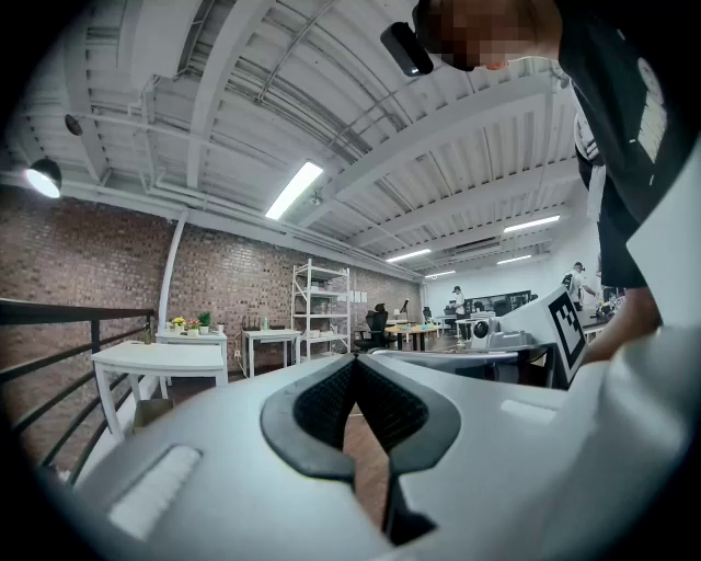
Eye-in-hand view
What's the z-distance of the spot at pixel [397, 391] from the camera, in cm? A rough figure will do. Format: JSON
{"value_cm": 7}
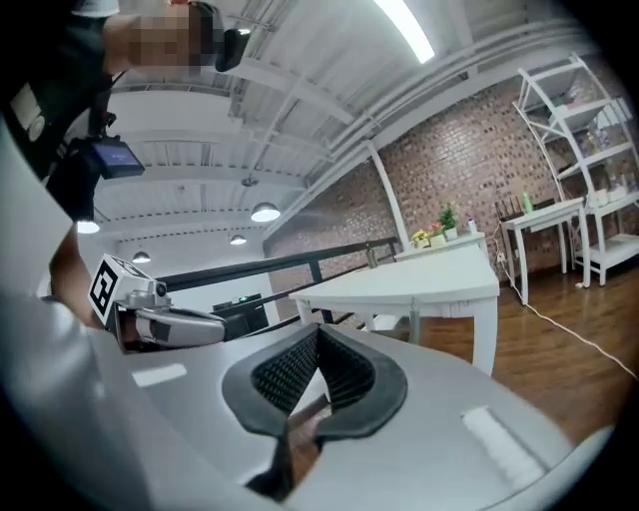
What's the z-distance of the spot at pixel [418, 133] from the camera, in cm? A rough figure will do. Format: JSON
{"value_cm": 157}
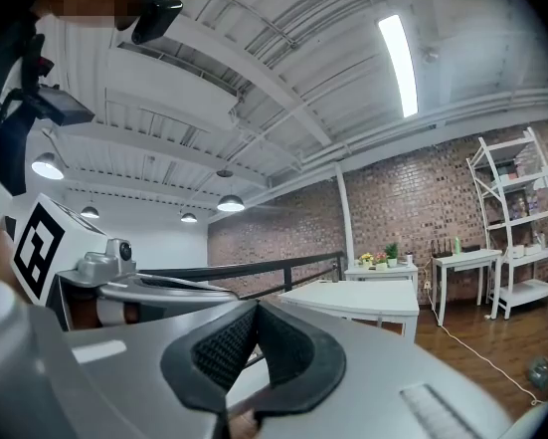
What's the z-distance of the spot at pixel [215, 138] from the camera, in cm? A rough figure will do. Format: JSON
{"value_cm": 234}
